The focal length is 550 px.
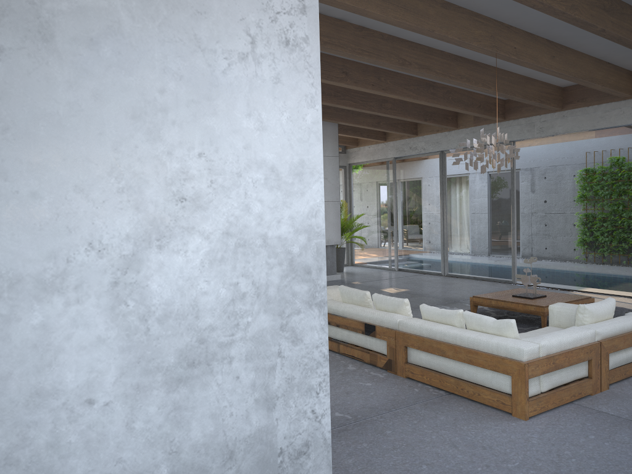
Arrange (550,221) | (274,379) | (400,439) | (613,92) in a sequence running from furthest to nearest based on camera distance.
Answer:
1. (550,221)
2. (613,92)
3. (400,439)
4. (274,379)

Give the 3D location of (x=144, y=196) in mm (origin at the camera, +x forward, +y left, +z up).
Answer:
(1523, 478, 112)

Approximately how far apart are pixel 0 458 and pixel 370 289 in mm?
9228

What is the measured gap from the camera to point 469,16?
6.34m

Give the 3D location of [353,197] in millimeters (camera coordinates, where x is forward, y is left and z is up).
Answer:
(14561, -993, 1059)

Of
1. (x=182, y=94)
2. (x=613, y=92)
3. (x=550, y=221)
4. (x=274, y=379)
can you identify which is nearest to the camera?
(x=182, y=94)

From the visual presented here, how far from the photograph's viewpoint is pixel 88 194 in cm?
144

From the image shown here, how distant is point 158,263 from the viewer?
155cm

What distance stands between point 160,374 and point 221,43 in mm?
986

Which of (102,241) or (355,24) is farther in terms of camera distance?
(355,24)

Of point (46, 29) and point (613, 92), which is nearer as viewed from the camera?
point (46, 29)

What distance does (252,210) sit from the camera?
67.2 inches

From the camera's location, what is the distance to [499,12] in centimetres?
638

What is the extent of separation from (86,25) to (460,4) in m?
5.67

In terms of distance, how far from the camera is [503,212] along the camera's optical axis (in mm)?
10689

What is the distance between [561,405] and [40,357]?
3.91 meters

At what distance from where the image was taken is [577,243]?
1356 cm

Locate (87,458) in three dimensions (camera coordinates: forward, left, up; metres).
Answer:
(1.46, 0.61, -0.59)

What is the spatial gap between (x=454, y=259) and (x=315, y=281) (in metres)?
10.4

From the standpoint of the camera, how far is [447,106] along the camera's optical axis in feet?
31.2

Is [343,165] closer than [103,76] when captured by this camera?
No

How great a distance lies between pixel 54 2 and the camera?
1.38m

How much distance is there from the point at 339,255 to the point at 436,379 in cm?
864
